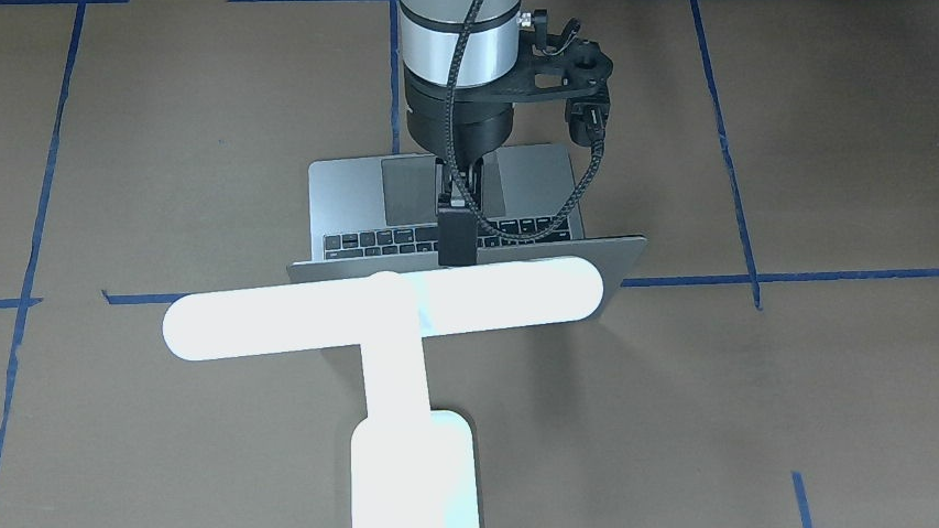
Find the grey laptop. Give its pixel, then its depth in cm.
(375, 215), 86.1 cm
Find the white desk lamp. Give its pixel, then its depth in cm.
(417, 471), 43.5 cm
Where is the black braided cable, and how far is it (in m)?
(448, 101), 0.483 m
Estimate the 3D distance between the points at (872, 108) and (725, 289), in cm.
33.3
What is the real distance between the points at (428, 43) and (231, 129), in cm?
52.2
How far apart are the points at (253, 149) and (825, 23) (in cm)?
76.0
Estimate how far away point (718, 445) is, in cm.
78.2
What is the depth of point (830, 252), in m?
0.879
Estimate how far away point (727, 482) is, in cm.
76.5
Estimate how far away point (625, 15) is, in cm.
100.5
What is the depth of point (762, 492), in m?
0.760
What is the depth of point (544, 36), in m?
0.487
